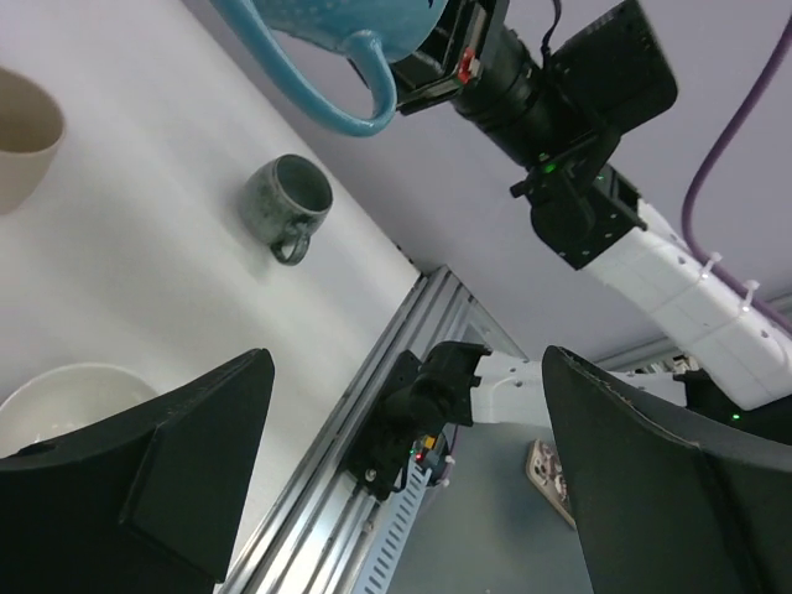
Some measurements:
**Ignore everything else; how wide is the grey-blue mug at column 287, row 197?**
4.4 inches.

**Along the viewing direction, how far away is the blue mug at column 373, row 31?**
7.6 inches.

**Distance between the grey-blue mug at column 287, row 197 and the blue mug at column 373, row 31 please**
13.5 inches.

**Would you say the grey-blue mug at column 287, row 197 or the cream-beige mug at column 31, row 116 is farther from the camera?**
The grey-blue mug.

